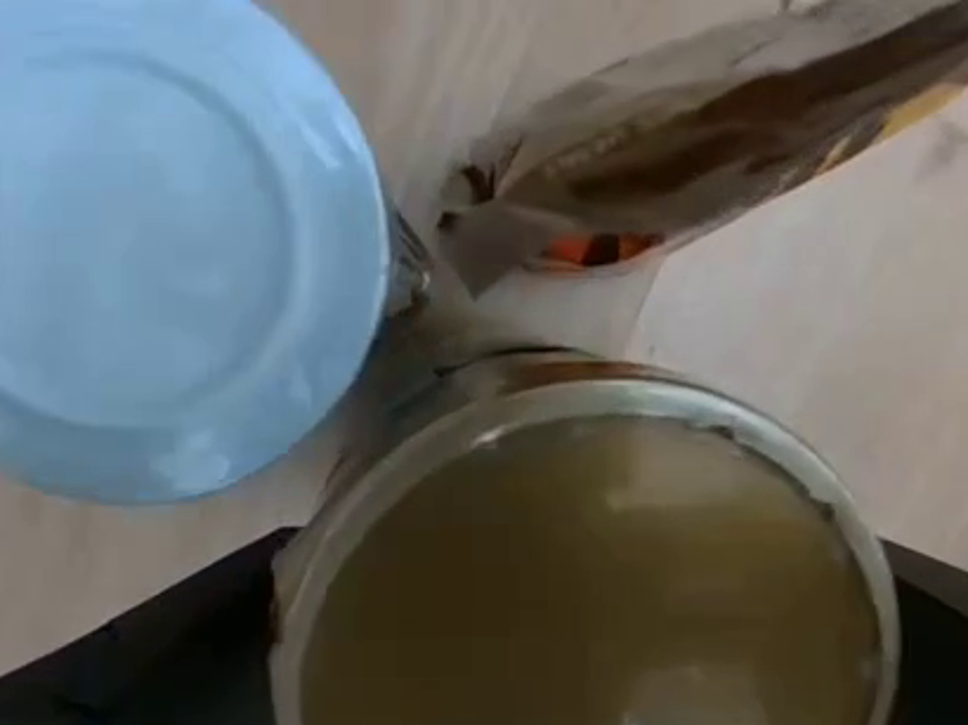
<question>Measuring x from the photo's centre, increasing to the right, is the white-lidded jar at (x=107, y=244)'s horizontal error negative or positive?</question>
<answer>negative</answer>
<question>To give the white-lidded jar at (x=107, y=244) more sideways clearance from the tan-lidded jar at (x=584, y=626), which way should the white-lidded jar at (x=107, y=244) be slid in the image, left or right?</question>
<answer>left</answer>
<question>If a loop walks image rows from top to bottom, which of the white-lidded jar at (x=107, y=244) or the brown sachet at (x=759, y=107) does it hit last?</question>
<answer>the white-lidded jar</answer>
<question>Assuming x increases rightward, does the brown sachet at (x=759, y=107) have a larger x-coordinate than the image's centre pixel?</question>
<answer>yes</answer>
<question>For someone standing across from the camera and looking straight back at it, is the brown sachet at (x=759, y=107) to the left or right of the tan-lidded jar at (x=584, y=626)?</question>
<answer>left</answer>
